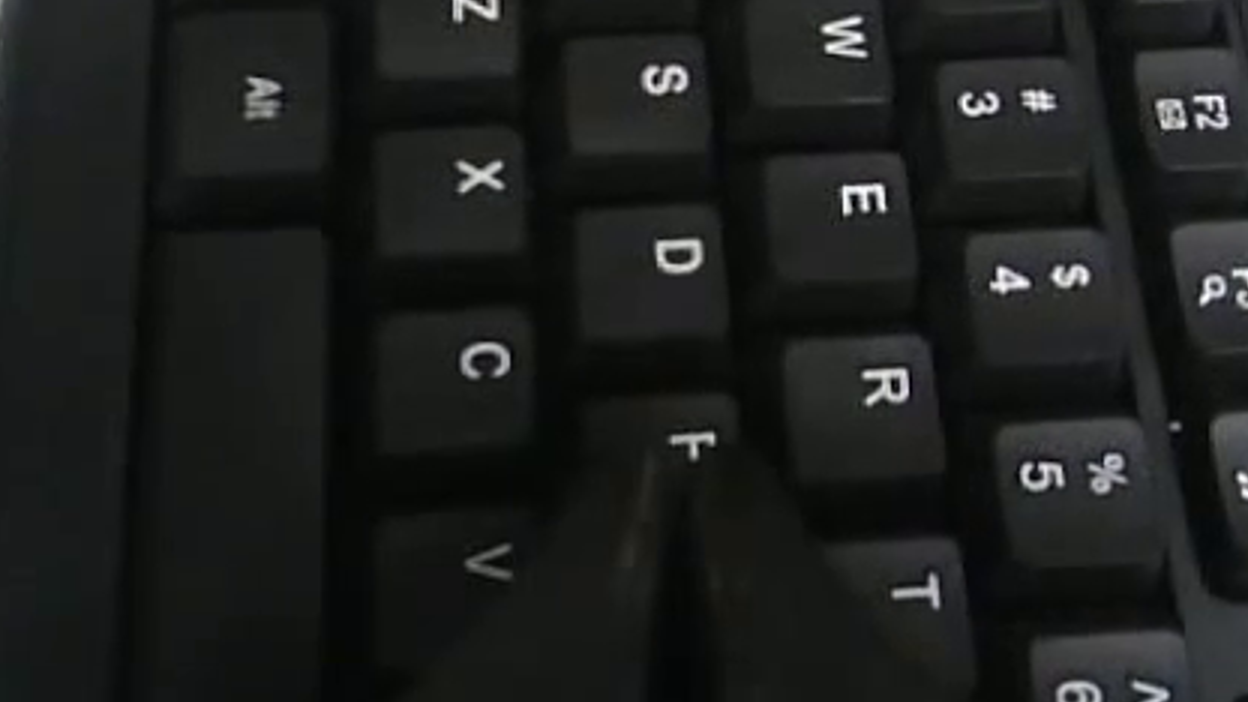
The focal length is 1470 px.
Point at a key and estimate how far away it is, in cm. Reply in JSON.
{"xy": [247, 76], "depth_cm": 14.8}
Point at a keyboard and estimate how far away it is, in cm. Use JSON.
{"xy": [568, 37], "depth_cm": 15.2}
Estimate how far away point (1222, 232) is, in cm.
14.6
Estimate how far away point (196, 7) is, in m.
0.15
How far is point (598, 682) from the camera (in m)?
0.08
